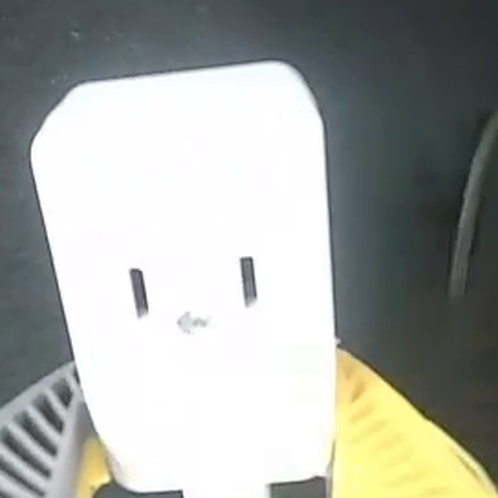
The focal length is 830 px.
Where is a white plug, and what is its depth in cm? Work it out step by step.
Location: (182, 182)
Opposite edges: (67, 314), (330, 283)
Span in the image = √((330 - 67)² + (314 - 283)²) = 265 px
Real span ≈ 3.4 cm
Distance = focal length × real span / span in the image = 830 × 3.4 / 265 = 10.6 cm
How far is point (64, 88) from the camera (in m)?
0.18
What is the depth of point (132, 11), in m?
0.18
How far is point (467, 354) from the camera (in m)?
0.21
